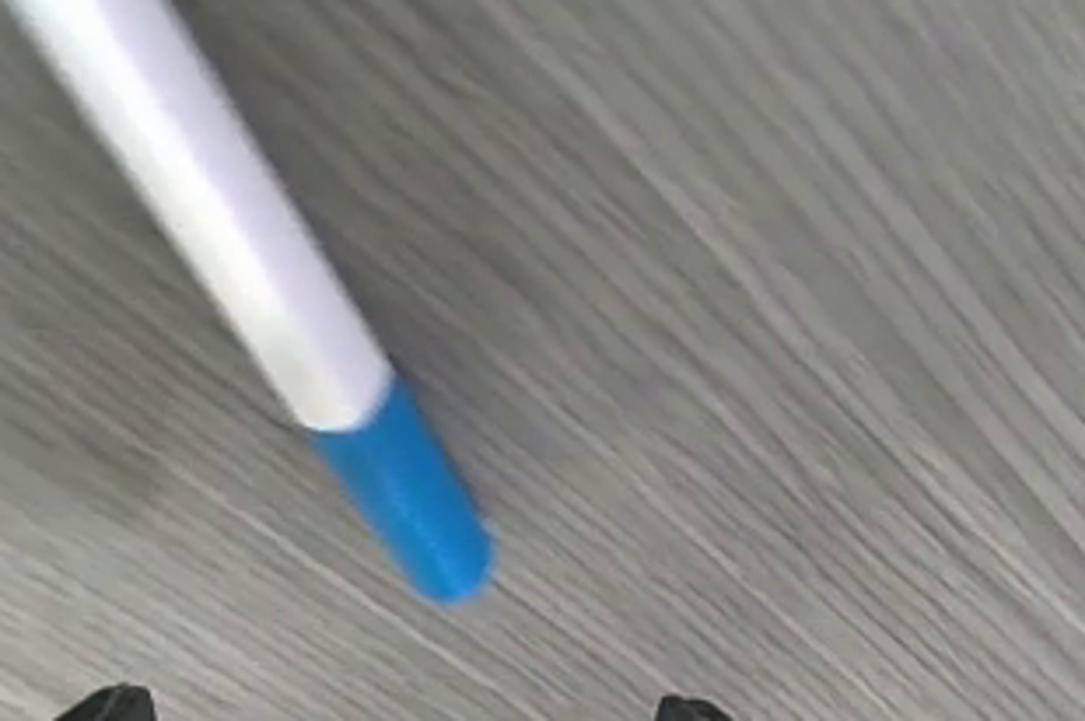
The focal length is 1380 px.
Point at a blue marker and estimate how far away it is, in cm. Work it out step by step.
Pixel: (155, 131)
Endpoints: (125, 169), (229, 99)
Span in the image = sqrt((229 - 125)**2 + (169 - 99)**2) = 125 px
Physical span ~ 1.3 cm
Distance = focal length * physical span / span in the image = 1380 * 1.3 / 125 = 14.4 cm
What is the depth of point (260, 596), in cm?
18.3
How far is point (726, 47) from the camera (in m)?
0.158
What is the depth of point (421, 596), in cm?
18.9
